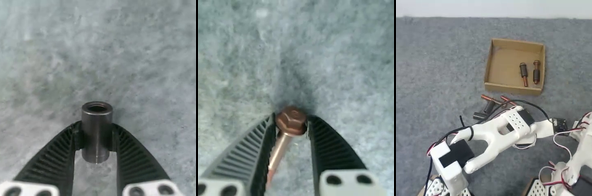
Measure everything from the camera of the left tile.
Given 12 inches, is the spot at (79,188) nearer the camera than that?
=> Yes
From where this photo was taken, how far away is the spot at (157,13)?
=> It's 108 millimetres away.
